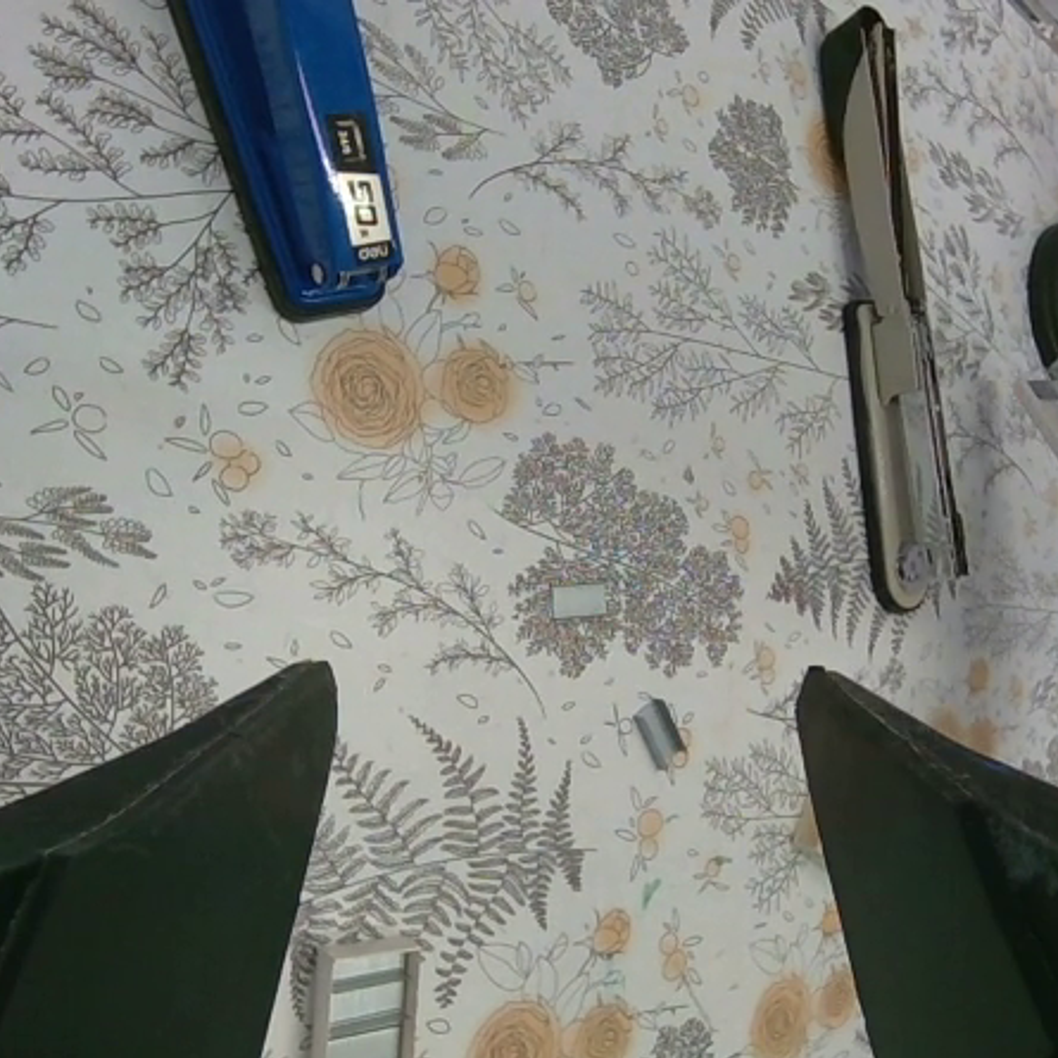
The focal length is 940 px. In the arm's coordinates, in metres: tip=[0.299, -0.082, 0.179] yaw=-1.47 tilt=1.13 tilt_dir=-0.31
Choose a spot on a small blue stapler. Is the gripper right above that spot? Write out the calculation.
Small blue stapler: pixel (279, 65)
Spot straight below the gripper: (224, 682)
Gap right in the picture ≈ -0.007 m, ignoring height (the point only appears right of the landing spot because of the viewpoint)
Gap up in the picture ≈ 0.167 m
Picture right, in the arm's axes = (cos(yaw), sin(yaw)) = (cos(-1.47), sin(-1.47)) = (0.101, -0.995)
Picture up, in the arm's axes = (-sin(yaw), cos(yaw)) = (0.995, 0.101)
Move = gap right × picture right + gap up × picture up = -0.007 × (0.101, -0.995) + 0.167 × (0.995, 0.101) = (0.165, 0.024) m
Goal = tip + move = (0.299, -0.082) + (0.165, 0.024) = (0.464, -0.058) m
Distance to move = √(0.165² + 0.024²) = 0.167 m
Lined up (within 0.02 m)? 0.167 ≥ 0.02, so no
